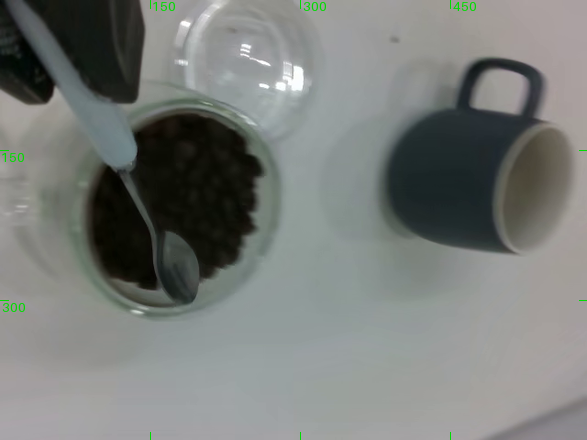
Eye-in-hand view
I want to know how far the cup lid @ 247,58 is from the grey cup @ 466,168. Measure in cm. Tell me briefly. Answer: About 14.0 centimeters, straight-line.
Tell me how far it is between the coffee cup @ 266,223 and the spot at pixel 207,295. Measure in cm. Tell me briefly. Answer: That's roughly 4.0 centimeters.
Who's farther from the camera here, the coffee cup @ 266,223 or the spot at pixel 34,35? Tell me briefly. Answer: The coffee cup @ 266,223 sits farther back.
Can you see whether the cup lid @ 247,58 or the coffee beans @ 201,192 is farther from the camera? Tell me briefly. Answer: The cup lid is further away.
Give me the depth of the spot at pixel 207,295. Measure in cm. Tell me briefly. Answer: It's roughly 23.8 centimeters from the lens.
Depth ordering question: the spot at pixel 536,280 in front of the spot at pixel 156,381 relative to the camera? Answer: Nope
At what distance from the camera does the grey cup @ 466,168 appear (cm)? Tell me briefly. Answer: Somewhere near 32.5 centimeters.
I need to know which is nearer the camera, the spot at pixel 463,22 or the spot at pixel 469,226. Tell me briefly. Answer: The spot at pixel 469,226, I think.
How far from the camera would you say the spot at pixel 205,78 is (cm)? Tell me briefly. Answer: Its depth is about 29.0 centimeters.
